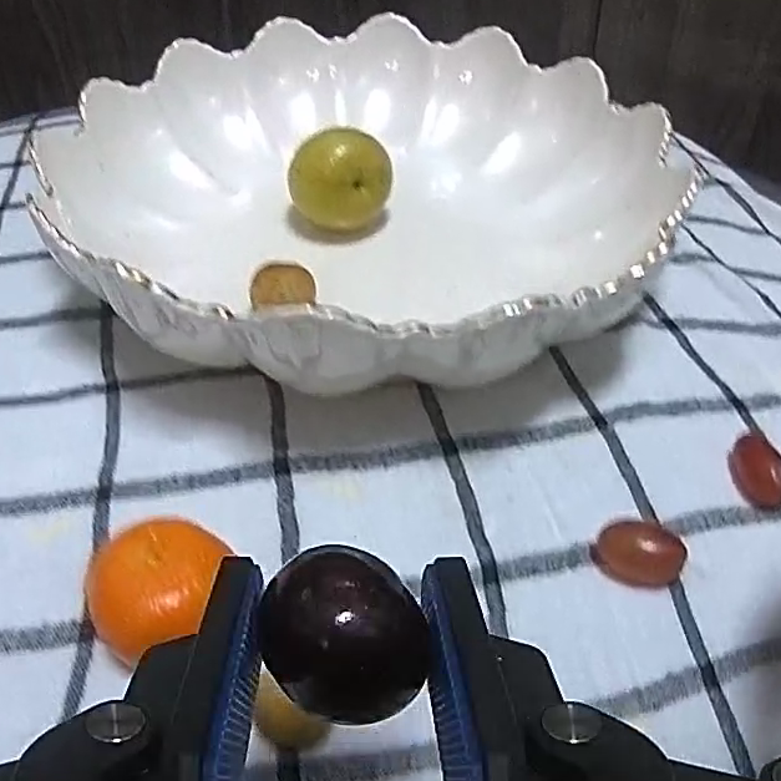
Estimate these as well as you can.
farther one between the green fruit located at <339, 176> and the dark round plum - The green fruit
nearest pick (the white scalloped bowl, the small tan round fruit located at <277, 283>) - The small tan round fruit
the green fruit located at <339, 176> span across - 4.5cm
